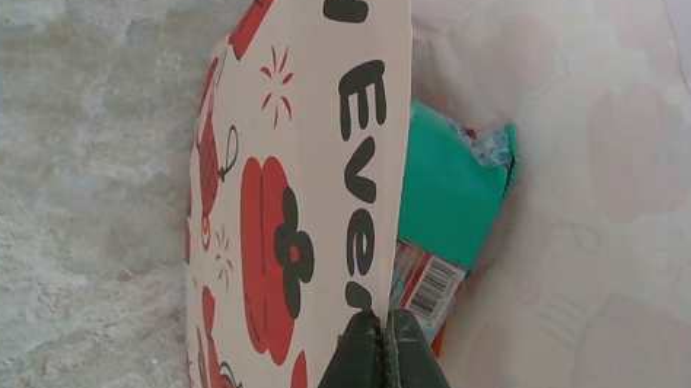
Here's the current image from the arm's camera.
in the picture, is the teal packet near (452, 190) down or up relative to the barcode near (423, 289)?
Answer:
Up
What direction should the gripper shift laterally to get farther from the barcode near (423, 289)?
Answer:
Left
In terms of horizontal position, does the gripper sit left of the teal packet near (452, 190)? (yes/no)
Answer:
Yes
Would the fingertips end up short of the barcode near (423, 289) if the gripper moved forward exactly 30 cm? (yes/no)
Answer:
No
